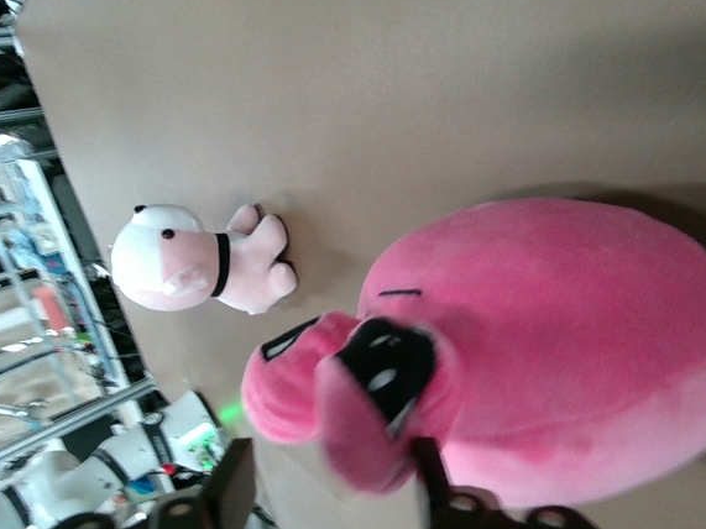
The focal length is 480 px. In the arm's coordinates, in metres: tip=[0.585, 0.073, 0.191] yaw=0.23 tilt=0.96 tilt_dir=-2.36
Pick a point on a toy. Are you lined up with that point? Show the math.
Toy: pixel (558, 346)
Where the gripper would land, going straight down: (605, 271)
Gap right in the image ≈ 0.033 m (measured parallel to the ground, though from here the point appears left of the landing spot)
Gap up in the image ≈ 0.029 m (measured parallel to the ground, though from here the point appears below the landing spot)
Image right, in the arm's axes = (cos(yaw), sin(yaw)) = (cos(0.23), sin(0.23)) = (0.974, 0.228)
Image up, in the arm's axes = (-sin(yaw), cos(yaw)) = (-0.228, 0.974)
Move = gap right * image right + gap up * image up = 0.033 * (0.974, 0.228) + 0.029 * (-0.228, 0.974) = (0.026, 0.036) m
New position = tip + move = (0.585, 0.073) + (0.026, 0.036) = (0.611, 0.109) m
Length of the move = sqrt(0.026^2 + 0.036^2) = 0.044 m
Lined up (within 0.02 m)? 0.044 >= 0.02, so no
